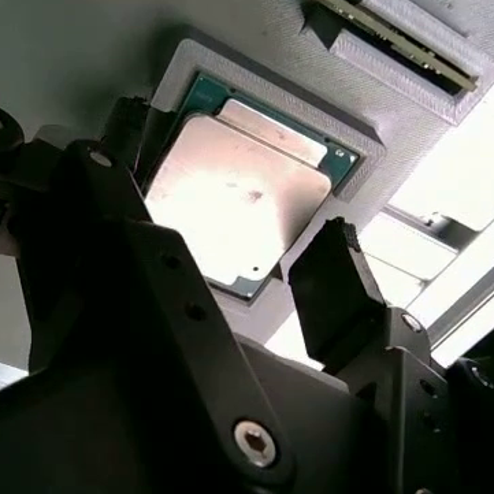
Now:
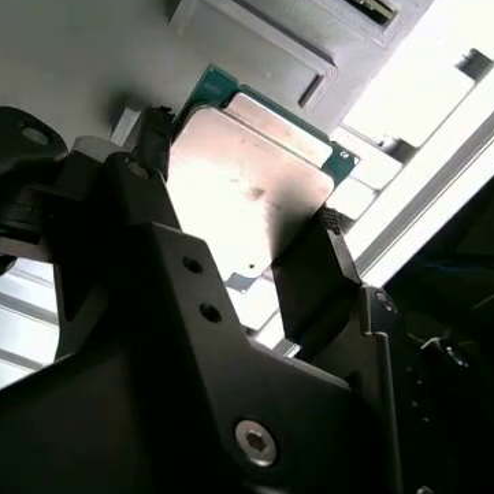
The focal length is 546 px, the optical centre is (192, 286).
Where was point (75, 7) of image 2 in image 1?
[25, 75]
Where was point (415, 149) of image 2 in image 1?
[474, 233]
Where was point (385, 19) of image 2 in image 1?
[458, 88]
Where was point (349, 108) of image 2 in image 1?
[396, 188]
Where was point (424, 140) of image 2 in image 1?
[487, 223]
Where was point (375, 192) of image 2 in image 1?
[424, 282]
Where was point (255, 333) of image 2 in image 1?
hidden
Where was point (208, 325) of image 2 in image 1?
on the gripper
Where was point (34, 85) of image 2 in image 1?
out of view
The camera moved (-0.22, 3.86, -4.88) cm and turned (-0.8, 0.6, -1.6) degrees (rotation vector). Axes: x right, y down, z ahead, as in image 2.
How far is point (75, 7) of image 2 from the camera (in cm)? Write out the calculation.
In image 1: (25, 75)
Lens distortion: small
Without the rotation = (25, 75) rotated by (0.8, -0.6, 1.6) degrees = (24, 61)
Parallax in y = 61 − 7 = 54 px
Pixels from centre = 61 − 286 = -225 px
Depth = (focal length × move down − pixels from centre × move ahead) / parallax = (546 × 3.86 − (-225) × (-4.88)) / 54 = (2107.56 − 1098) / 54 = 1009.56 / 54 = 18.7 cm
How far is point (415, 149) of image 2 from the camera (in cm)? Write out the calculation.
In image 1: (474, 233)
Lens distortion: small
Without the rotation = (474, 233) rotated by (0.8, -0.6, 1.6) degrees = (469, 233)
Parallax in y = 233 − 149 = 84 px
Pixels from centre = 233 − 286 = -53 px
Depth = (focal length × move down − pixels from centre × move ahead) / parallax = (546 × 3.86 − (-53) × (-4.88)) / 84 = (2107.56 − 258.64) / 84 = 1848.92 / 84 = 22.0 cm
